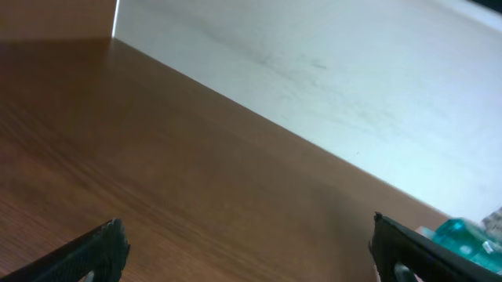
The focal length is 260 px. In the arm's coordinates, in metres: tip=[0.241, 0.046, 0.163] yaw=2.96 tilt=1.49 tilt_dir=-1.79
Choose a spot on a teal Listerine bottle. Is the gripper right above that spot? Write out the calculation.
Teal Listerine bottle: at (460, 236)
Going straight down, the gripper lands: below the image
Offset right in the image ≈ 0.285 m
Offset up in the image ≈ 0.125 m
Image right, in the arm's axes = (cos(yaw), sin(yaw)) = (cos(2.96), sin(2.96)) = (-0.984, 0.181)
Image up, in the arm's axes = (-sin(yaw), cos(yaw)) = (-0.181, -0.984)
Move = offset right * image right + offset up * image up = 0.285 * (-0.984, 0.181) + 0.125 * (-0.181, -0.984) = (-0.303, -0.071) m
New position = tip + move = (0.241, 0.046) + (-0.303, -0.071) = (-0.062, -0.025) m
Distance to move = sqrt((-0.303)^2 + (-0.071)^2) = 0.311 m
Lined up (within 0.02 m)? 0.311 >= 0.02, so no
